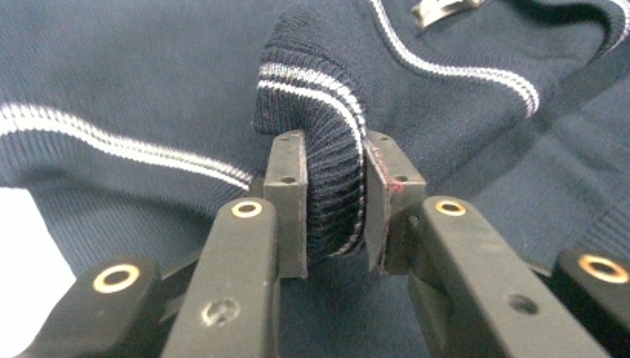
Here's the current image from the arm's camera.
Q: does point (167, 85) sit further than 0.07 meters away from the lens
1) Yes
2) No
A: 1) Yes
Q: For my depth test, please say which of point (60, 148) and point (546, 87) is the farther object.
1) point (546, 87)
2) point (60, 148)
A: 1) point (546, 87)
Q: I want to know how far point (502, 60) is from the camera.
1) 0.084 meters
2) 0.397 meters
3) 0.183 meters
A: 3) 0.183 meters
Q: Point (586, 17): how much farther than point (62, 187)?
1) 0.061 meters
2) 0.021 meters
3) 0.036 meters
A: 1) 0.061 meters
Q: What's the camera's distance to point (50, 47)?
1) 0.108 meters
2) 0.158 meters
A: 2) 0.158 meters
